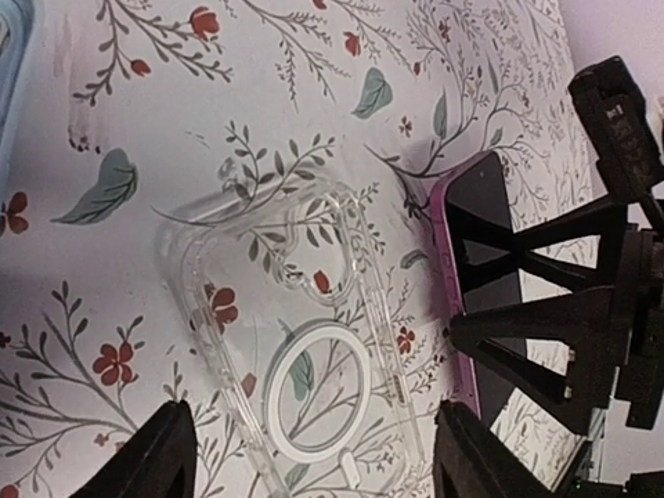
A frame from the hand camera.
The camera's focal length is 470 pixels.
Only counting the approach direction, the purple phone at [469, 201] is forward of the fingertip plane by 13.8 cm.
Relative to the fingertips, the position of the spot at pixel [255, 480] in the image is lower.
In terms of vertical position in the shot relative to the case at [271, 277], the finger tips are further down.
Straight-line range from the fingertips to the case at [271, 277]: 6.9 cm.
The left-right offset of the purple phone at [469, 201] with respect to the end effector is 7.7 cm right.
